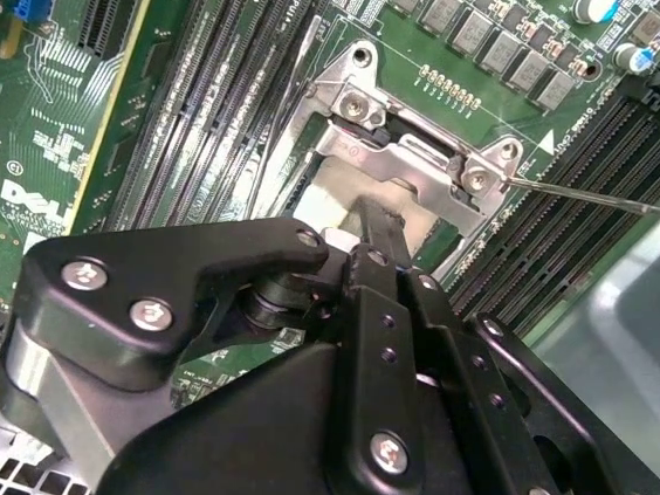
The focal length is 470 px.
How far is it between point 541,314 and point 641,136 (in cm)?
7.3

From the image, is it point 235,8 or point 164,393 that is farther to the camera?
point 235,8

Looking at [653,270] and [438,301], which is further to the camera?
[653,270]

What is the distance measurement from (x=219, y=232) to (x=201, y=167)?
0.061m

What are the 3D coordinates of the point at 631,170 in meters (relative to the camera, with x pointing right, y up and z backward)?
(0.100, 0.026, -0.150)

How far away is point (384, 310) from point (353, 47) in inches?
3.19

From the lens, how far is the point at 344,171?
0.145 m

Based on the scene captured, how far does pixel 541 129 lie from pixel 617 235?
5.0cm

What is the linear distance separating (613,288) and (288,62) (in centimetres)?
14.2

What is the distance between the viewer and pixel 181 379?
0.202m

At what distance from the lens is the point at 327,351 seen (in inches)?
3.48

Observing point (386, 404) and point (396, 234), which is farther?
point (396, 234)

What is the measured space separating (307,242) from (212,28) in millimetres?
71

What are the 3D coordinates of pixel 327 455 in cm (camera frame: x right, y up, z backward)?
(0.0, -3.0, -6.6)

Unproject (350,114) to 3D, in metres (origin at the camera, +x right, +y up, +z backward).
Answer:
(0.006, 0.040, -0.140)

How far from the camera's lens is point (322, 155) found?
0.451ft

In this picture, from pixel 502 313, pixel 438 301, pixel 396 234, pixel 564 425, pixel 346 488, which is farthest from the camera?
pixel 502 313

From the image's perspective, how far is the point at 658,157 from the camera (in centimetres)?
14.7

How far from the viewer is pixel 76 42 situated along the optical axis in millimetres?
138

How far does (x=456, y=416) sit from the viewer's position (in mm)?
86

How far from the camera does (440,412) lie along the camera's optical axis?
0.088 m

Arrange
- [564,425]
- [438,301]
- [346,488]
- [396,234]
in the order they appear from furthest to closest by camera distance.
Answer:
[396,234]
[438,301]
[564,425]
[346,488]

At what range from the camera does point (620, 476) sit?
0.086 meters
